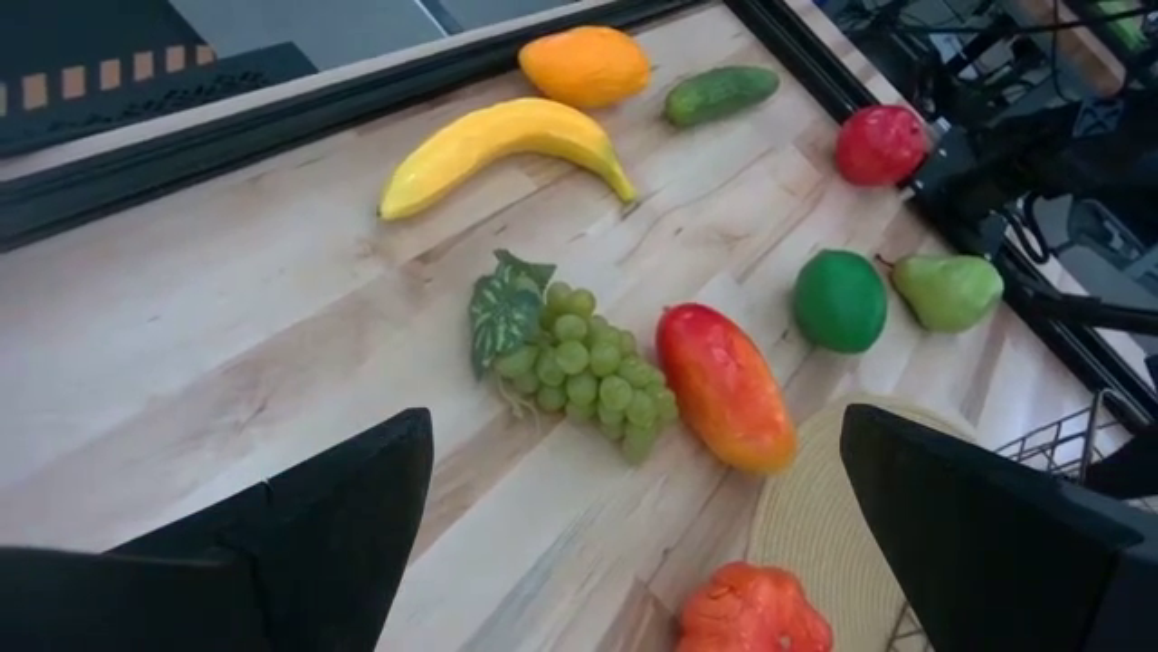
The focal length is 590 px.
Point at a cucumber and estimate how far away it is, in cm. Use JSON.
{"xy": [726, 89], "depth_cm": 53.1}
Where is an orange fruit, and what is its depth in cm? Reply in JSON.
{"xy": [585, 64], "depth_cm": 44.1}
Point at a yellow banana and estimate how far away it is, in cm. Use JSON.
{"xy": [520, 125], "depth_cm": 39.6}
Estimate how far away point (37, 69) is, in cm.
112.6
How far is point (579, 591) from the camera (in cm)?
30.8
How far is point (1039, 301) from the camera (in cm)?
64.4
